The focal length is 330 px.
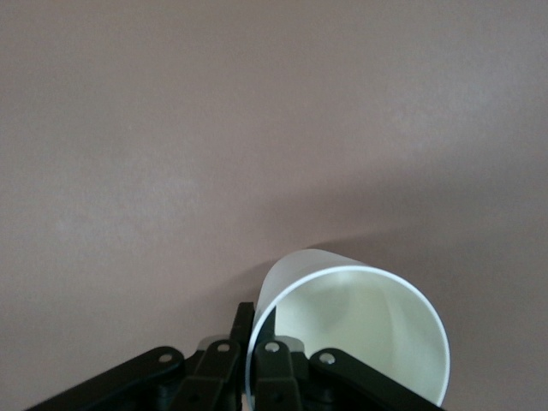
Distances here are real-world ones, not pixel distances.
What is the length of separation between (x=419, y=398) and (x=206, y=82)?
0.208 meters

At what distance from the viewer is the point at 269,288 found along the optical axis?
16.2 centimetres

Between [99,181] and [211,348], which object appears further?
[99,181]

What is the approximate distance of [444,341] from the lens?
5.03 inches

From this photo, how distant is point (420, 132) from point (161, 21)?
18.9cm

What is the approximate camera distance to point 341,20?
0.222m

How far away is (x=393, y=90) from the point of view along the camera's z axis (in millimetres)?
223

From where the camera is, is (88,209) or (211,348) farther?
(88,209)

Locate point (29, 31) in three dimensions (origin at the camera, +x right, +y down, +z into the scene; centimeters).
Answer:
(-16.4, -11.8, 21.9)

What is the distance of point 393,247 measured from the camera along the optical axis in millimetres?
224

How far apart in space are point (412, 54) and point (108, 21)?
205mm

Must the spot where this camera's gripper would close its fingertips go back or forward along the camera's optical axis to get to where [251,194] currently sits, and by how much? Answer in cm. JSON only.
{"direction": "forward", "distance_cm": 5.8}

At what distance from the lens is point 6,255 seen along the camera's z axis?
0.221m

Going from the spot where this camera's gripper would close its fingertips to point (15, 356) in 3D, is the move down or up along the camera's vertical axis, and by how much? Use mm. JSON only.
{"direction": "down", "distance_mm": 37}

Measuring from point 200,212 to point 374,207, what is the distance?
117mm

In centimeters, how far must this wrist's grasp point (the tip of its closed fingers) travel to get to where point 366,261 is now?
9.6

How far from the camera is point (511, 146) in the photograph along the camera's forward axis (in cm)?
22.4

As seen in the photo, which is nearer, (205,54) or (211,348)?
(211,348)

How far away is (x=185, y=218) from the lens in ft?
0.728

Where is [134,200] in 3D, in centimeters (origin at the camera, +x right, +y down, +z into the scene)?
(-9.5, -0.6, 22.1)

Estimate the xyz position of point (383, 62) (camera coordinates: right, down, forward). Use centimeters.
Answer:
(7.2, -9.9, 22.2)

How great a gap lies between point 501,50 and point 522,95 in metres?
0.034

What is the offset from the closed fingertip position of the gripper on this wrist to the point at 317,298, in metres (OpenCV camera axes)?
(0.035, -0.008, 0.038)

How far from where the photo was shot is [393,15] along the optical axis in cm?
22.2

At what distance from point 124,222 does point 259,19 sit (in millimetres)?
164
